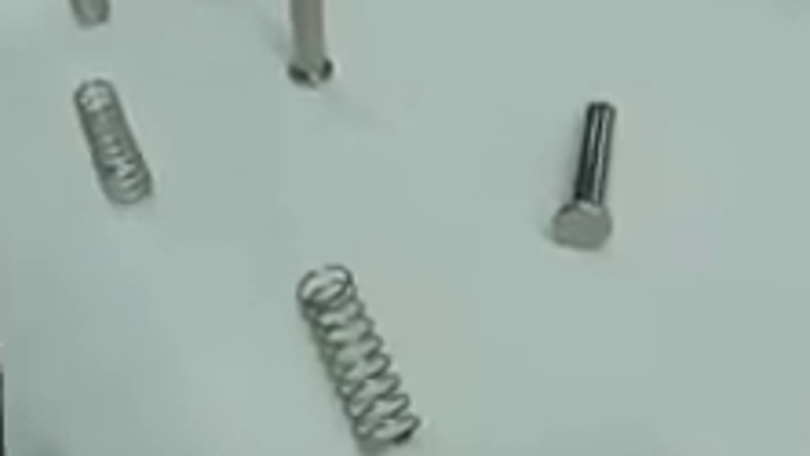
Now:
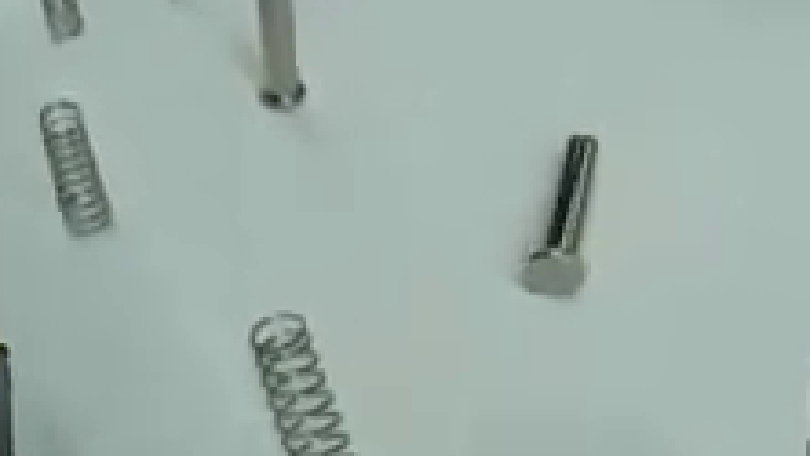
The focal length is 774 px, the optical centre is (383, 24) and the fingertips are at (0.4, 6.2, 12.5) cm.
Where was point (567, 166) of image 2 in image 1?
[588, 130]
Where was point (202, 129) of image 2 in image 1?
[233, 106]
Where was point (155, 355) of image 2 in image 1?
[199, 316]
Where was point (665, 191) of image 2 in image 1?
[680, 154]
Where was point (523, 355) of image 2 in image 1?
[555, 307]
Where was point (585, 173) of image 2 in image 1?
[605, 137]
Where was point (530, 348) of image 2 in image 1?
[562, 300]
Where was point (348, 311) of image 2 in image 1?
[388, 267]
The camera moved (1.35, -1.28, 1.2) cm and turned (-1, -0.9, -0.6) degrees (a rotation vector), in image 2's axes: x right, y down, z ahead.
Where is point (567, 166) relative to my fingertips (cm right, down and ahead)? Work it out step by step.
Same point in image 1: (588, 130)
Lens distortion: small
With the camera's turn undone = (588, 130) rotated by (1, 0.9, 0.6) degrees = (600, 119)
Parallax in y = 119 − 166 = -47 px
Pixels from centre = 119 − 24 = 95 px
Depth = (focal length × move down − pixels from centre × move ahead) / parallax = (774 × (-1.28) − 95 × 1.2) / (-47) = (-990.72 − 114) / (-47) = -1104.72 / (-47) = 23.5 cm
Right of the camera ≈ 5.7 cm
Down from the camera ≈ 4.4 cm
Offset = (right, down, depth) − fingertips = (5.7, 4.4, 23.5) − (0.4, 6.2, 12.5) = (5.3, -1.8, 11.0) cm
If I closed now, would that point be between the fingertips? no
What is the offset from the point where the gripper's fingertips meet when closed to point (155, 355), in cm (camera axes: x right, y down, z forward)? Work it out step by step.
Same point in image 1: (199, 316)
Lens distortion: too large to triangulate
Depth by eye ≈ 18.5 cm
Right of the camera ≈ -6.0 cm
Down from the camera ≈ 8.8 cm
Offset = (right, down, depth) − fingertips = (-6.0, 8.8, 18.5) − (0.4, 6.2, 12.5) = (-6.4, 2.6, 6.0) cm
If I closed now, would that point be between the fingertips? no
